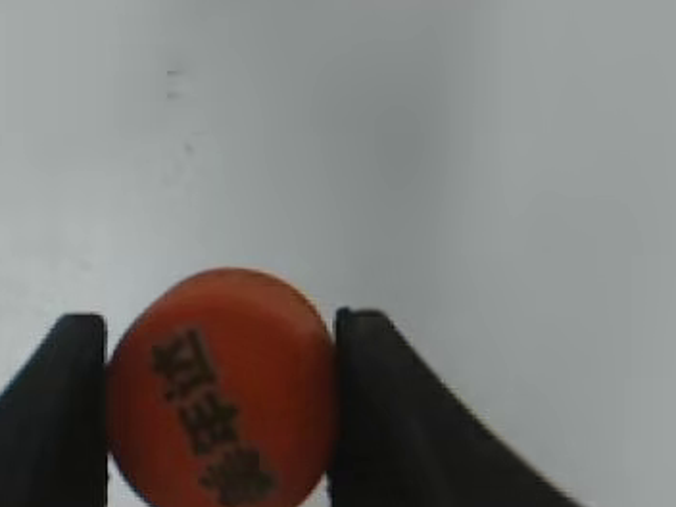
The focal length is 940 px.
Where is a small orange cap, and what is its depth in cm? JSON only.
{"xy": [221, 377], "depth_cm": 10.6}
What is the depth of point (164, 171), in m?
0.32
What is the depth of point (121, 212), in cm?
32.4
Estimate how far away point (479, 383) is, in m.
0.34
